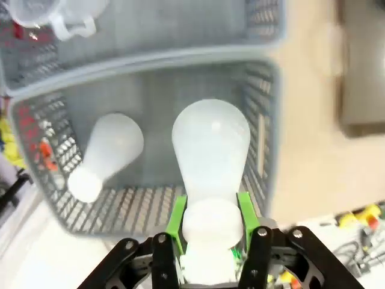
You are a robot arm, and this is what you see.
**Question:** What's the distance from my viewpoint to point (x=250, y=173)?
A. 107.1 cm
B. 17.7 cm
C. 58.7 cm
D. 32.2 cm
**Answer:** D

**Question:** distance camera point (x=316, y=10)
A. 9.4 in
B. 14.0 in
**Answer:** A

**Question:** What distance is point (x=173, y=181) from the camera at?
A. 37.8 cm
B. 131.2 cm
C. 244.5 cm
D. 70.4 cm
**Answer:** A

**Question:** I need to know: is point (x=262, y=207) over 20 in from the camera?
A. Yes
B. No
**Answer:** B

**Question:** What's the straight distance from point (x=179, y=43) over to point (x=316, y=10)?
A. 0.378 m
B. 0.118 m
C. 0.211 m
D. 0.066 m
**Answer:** C

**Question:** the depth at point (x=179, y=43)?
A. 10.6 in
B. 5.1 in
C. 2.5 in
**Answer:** A

